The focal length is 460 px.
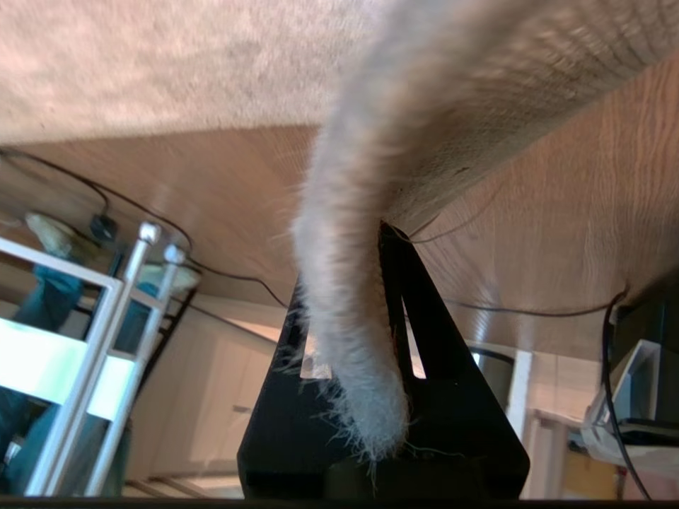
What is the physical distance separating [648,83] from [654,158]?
10.3cm

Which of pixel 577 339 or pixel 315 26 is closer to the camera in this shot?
pixel 315 26

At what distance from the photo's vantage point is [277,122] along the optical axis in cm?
51.5

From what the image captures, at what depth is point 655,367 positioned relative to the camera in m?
0.56

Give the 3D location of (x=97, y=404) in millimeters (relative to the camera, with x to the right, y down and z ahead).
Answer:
(-584, 362, 1073)

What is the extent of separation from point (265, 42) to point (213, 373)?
2.16 metres

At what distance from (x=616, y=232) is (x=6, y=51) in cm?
75.5

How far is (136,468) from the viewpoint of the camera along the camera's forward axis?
196.3 centimetres

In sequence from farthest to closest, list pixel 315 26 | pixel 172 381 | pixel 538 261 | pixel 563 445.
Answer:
pixel 563 445 → pixel 172 381 → pixel 538 261 → pixel 315 26

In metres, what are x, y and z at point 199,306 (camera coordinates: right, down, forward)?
(-0.657, 0.244, 2.133)

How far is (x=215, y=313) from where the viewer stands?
229.1 centimetres

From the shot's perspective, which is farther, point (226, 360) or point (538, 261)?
point (226, 360)

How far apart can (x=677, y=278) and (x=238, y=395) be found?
2249 millimetres

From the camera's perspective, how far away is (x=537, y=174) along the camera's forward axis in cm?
51.0

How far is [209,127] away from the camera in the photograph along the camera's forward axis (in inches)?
21.98

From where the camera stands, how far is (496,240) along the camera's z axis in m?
0.69

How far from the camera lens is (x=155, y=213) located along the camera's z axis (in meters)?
0.97

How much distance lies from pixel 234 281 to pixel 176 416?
3.611 ft

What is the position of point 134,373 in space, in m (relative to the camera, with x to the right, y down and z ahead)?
(-0.506, 0.293, 1.103)

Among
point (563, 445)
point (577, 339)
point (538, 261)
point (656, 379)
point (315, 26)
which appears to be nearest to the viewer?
point (315, 26)

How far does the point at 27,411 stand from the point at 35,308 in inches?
11.15

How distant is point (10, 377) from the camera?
1.06 metres

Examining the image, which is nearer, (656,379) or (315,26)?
(315,26)
